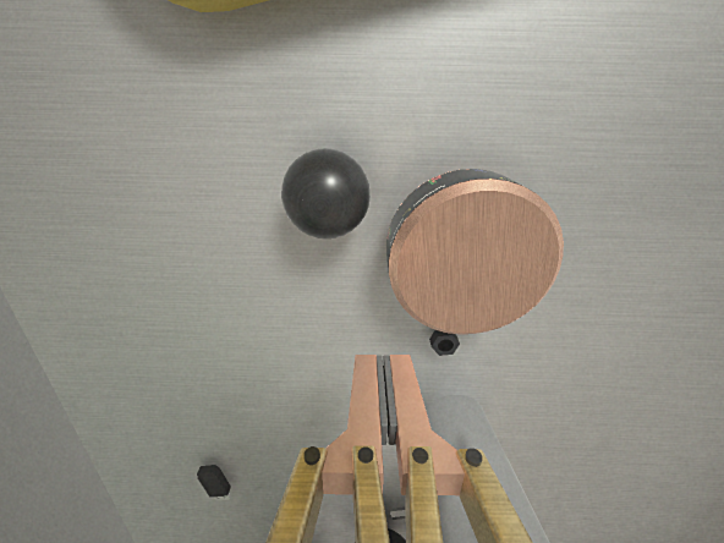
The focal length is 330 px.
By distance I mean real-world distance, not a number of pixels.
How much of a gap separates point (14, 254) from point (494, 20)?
29.8 cm

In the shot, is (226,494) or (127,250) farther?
(226,494)

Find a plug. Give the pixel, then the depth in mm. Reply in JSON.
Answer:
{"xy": [214, 482], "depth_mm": 289}

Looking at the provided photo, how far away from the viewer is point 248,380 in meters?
0.245

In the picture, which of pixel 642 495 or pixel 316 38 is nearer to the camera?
pixel 316 38

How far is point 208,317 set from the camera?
22.0cm

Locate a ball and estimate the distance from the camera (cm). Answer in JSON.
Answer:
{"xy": [325, 193], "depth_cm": 13.8}

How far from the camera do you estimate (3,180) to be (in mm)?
180

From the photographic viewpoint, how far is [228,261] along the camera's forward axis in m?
0.200

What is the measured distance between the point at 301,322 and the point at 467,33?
18.2 centimetres

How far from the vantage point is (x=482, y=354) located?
0.752ft

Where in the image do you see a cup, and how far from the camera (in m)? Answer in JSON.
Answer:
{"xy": [476, 432], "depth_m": 0.216}

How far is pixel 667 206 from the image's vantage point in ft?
0.590

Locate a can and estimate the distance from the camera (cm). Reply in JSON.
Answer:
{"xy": [472, 251], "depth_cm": 15.6}

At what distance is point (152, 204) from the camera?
18.5cm

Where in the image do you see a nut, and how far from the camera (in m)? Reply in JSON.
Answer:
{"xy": [445, 346], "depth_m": 0.222}

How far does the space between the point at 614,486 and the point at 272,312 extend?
33.1cm

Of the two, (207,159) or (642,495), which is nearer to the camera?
(207,159)

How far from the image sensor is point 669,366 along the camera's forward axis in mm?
231

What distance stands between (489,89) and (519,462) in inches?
11.28

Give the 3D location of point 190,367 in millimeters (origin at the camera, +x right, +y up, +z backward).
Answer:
(-126, -70, -241)

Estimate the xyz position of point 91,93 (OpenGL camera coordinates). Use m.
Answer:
(-0.134, 0.088, -0.160)
